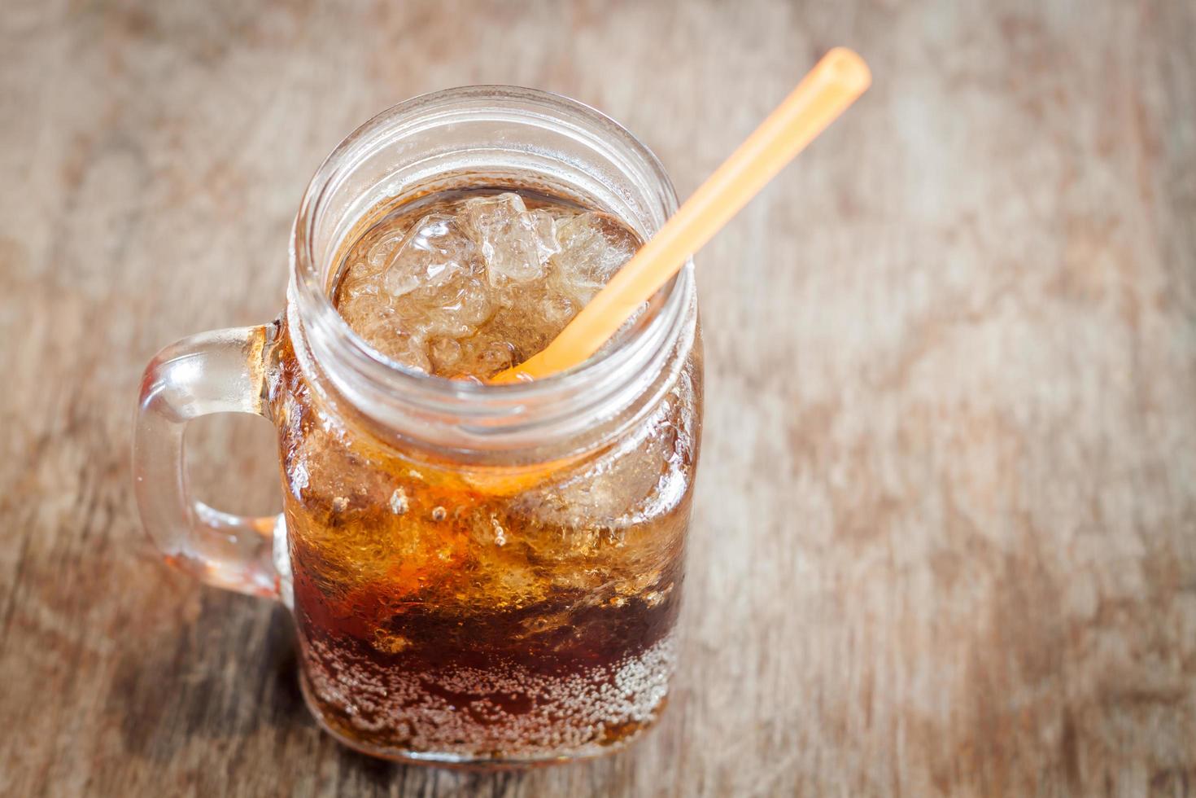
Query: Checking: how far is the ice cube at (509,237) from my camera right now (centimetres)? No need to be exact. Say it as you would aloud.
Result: Thirty-nine centimetres.
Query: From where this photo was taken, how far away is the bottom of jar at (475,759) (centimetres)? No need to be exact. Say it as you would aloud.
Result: Forty-four centimetres.
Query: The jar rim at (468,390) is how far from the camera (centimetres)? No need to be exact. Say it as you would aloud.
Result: Thirty-five centimetres.
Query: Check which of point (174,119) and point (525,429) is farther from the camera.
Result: Point (174,119).
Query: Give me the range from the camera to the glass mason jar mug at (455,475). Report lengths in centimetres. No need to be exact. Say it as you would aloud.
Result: Thirty-six centimetres.
